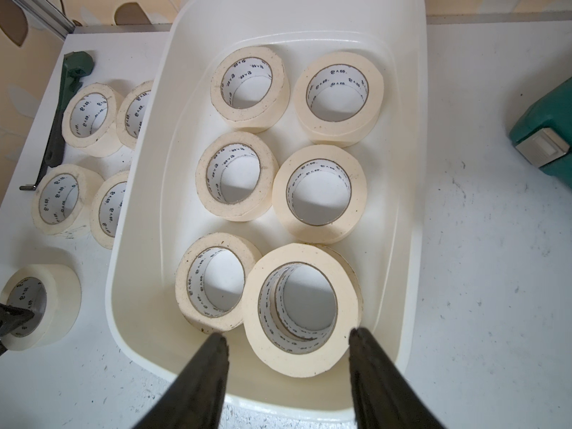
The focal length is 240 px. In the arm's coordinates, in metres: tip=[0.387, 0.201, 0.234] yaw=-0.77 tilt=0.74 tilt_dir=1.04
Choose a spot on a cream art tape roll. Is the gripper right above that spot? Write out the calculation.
Cream art tape roll: at (248, 90)
Where the gripper would land: (320, 300)
Error right in the picture ≈ -0.104 m
Error up in the picture ≈ 0.301 m
Picture right, in the arm's axes = (cos(yaw), sin(yaw)) = (cos(-0.77), sin(-0.77)) = (0.718, -0.696)
Picture up, in the arm's axes = (-sin(yaw), cos(yaw)) = (0.696, 0.718)
Move = error right × picture right + error up × picture up = -0.104 × (0.718, -0.696) + 0.301 × (0.696, 0.718) = (0.135, 0.289) m
Target = tip + move = (0.387, 0.201) + (0.135, 0.289) = (0.522, 0.490) m
Distance to move = √(0.135² + 0.289²) = 0.319 m
Lined up (within 0.02 m)? 0.319 ≥ 0.02, so no
